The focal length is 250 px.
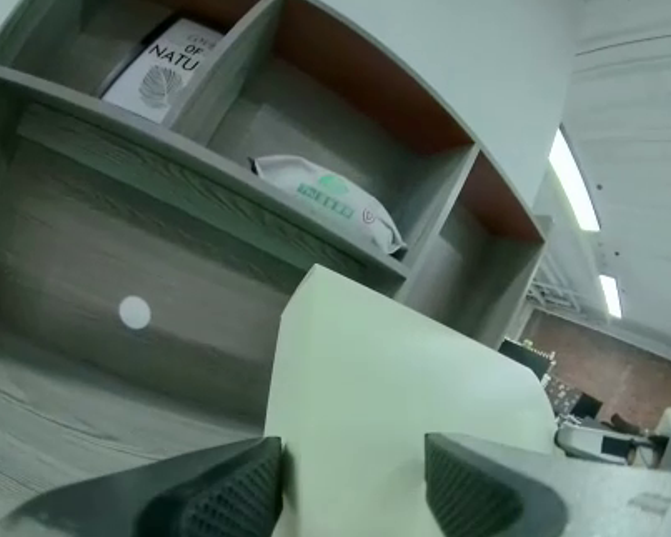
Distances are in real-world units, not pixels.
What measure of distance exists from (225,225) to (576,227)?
3.52m

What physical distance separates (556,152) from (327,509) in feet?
7.03

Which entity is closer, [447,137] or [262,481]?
[262,481]

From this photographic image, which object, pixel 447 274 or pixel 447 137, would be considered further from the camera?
pixel 447 274

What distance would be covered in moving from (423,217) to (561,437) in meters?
0.31

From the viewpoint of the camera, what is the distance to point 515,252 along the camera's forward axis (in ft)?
1.47

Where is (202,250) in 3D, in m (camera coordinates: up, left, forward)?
(0.029, 0.190, 0.341)

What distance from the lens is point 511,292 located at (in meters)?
0.42

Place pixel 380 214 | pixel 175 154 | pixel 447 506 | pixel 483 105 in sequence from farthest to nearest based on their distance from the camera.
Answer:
1. pixel 483 105
2. pixel 380 214
3. pixel 175 154
4. pixel 447 506

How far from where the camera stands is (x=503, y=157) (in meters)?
0.51

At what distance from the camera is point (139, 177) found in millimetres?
292

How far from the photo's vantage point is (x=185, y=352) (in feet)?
1.14

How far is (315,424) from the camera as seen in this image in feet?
0.28

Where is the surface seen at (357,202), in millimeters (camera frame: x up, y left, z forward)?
(77, -25, 292)

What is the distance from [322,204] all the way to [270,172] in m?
0.06

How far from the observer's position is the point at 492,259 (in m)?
0.49

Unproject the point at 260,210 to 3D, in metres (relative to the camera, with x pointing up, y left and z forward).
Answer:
(0.082, 0.104, 0.347)

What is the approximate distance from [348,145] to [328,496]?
16.76 inches

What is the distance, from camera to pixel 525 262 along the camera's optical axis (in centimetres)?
41.9

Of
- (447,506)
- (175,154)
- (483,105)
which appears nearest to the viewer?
(447,506)

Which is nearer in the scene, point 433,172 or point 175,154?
point 175,154

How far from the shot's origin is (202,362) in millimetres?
358

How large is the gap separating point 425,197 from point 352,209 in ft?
0.44
